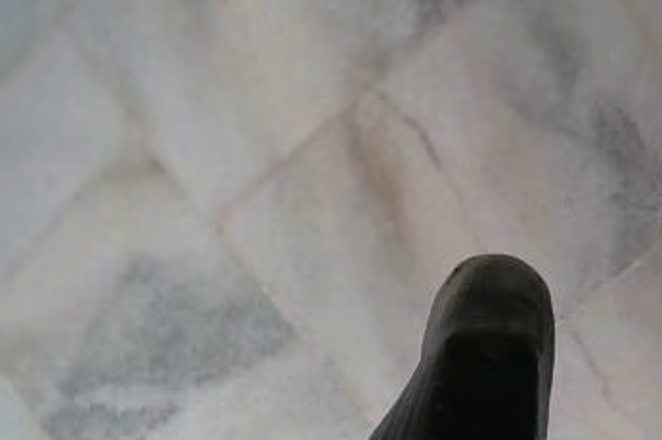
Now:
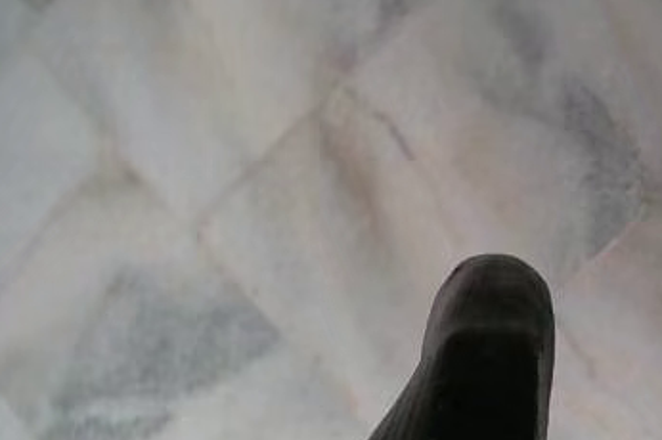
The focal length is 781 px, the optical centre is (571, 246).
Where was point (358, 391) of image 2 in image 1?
[370, 395]
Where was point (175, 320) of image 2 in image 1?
[189, 312]
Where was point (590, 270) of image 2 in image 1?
[611, 289]
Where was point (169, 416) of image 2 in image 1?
[176, 407]
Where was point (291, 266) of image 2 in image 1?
[311, 266]
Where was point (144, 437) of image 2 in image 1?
[149, 427]
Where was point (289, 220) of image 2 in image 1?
[312, 220]
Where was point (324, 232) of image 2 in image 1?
[346, 233]
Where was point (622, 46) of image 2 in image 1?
[657, 70]
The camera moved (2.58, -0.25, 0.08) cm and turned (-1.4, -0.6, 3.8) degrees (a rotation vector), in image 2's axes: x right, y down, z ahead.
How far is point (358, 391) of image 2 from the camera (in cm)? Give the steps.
Same point in image 1: (370, 395)
Lens distortion: small
Without the rotation = (370, 395) rotated by (1.4, 0.6, -3.8) degrees = (389, 388)
Disparity in x = 389 - 358 = 31 px
Pixels from centre = 389 - 571 = -182 px
Depth = (focal length · move right - pixels from centre · move ahead) / disparity = (781 · 2.58 - (-182) · 0.08) / 31 = (2014.98 - (-14.56)) / 31 = 2029.54 / 31 = 65.5 cm
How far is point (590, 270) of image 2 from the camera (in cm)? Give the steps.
Same point in image 1: (611, 289)
Lens distortion: small
Without the rotation = (611, 289) rotated by (1.4, 0.6, -3.8) degrees = (621, 267)
Disparity in x = 621 - 590 = 31 px
Pixels from centre = 621 - 571 = 50 px
Depth = (focal length · move right - pixels from centre · move ahead) / disparity = (781 · 2.58 - 50 · 0.08) / 31 = (2014.98 - 4) / 31 = 2010.98 / 31 = 64.9 cm
